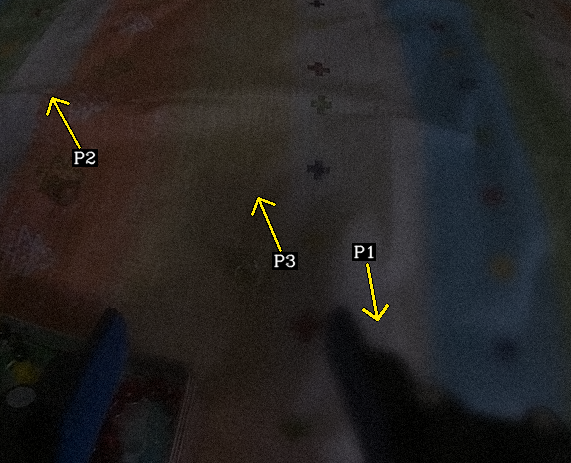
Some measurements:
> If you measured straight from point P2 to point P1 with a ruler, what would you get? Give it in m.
The real-world distance between point P2 and point P1 is approximately 0.303 m.
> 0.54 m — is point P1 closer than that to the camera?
yes
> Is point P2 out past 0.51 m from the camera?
no
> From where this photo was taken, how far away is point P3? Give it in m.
Along the camera's viewing axis, point P3 is 0.273 m out.
